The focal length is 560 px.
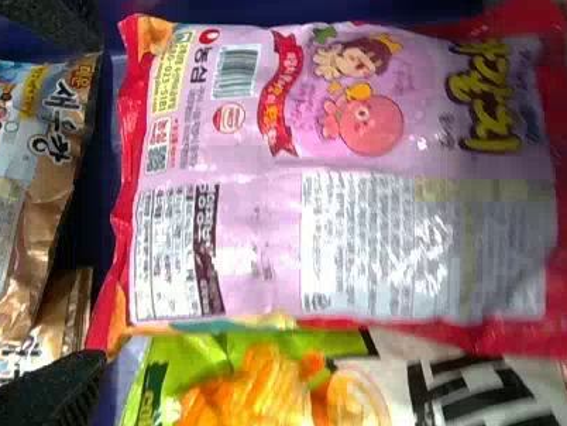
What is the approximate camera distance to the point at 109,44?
12.96 inches

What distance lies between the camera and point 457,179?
21.6 centimetres

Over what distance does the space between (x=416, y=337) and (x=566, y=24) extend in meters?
0.15

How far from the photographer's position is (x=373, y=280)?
0.22 metres

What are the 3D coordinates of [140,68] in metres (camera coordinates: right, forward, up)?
(-0.071, 0.283, 0.073)

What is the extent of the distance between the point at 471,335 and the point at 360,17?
0.17 meters

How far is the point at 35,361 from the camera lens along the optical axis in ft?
0.95

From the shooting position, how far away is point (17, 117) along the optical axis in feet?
1.01

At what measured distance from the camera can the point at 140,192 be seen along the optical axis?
0.25 metres

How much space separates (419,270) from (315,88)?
0.290ft

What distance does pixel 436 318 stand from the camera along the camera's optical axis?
0.716 ft

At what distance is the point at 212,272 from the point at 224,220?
22 millimetres

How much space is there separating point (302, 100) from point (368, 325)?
98mm

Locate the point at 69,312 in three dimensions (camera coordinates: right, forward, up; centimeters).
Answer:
(-10.9, 29.7, -5.1)

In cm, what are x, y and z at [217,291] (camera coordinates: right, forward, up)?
(-2.6, 23.1, -3.2)

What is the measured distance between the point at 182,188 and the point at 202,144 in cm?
2.0

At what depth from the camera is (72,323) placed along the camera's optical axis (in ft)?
0.97

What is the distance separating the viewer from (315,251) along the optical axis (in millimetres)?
220
